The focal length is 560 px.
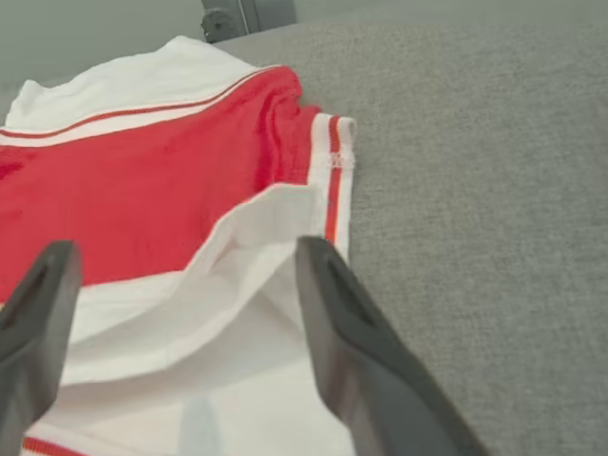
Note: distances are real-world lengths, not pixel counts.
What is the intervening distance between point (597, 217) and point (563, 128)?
42mm

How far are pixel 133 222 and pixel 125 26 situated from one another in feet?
1.557

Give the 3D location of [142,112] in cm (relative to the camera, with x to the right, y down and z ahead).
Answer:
(-7.8, -5.6, 26.1)

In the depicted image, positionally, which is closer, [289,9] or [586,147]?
[586,147]

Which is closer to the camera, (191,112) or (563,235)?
(563,235)

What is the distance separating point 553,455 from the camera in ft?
0.487

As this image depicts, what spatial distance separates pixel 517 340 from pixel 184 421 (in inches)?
3.64

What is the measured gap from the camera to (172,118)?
25.1 centimetres

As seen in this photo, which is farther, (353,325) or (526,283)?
(526,283)

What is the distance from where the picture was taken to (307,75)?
268 millimetres

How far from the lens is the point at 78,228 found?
0.216 metres

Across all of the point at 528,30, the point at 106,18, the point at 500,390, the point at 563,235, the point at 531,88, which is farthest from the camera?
the point at 106,18

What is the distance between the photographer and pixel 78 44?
2.012 ft

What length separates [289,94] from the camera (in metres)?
0.234

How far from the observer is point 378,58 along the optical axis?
0.269 m

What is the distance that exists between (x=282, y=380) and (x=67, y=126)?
0.184 m

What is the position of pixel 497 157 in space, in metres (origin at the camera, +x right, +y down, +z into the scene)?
(0.065, -0.024, 0.212)

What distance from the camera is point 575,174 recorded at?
0.664ft

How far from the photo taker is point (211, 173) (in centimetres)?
22.0

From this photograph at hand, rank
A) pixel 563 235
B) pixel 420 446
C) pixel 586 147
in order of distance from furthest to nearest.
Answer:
pixel 586 147, pixel 563 235, pixel 420 446

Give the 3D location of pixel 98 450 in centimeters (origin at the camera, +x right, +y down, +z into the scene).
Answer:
(-5.8, 6.4, 15.1)

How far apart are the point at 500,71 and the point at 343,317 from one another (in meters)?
0.188
